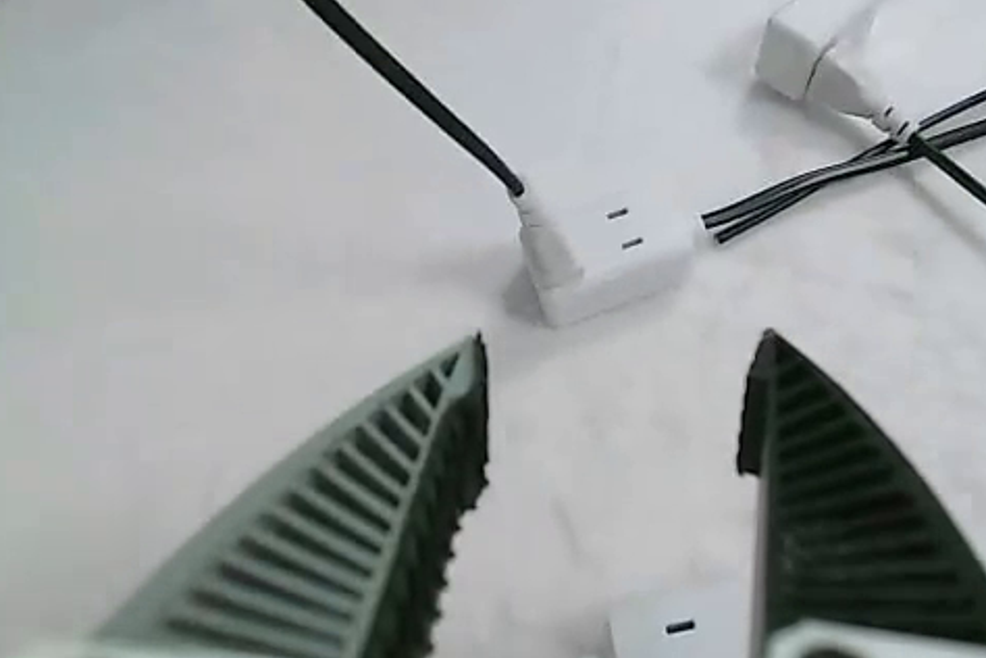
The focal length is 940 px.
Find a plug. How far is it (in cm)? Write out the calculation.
Pixel: (602, 255)
Edge pixels: (525, 254), (691, 254)
Size in pixels = 691 - 525 = 166 px
True size ≈ 5.3 cm
Distance from the camera = focal length * true size / size in pixels = 940 * 5.3 / 166 = 30.0 cm
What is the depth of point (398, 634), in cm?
8.7
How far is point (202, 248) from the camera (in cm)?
33.0
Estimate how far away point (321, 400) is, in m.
0.291
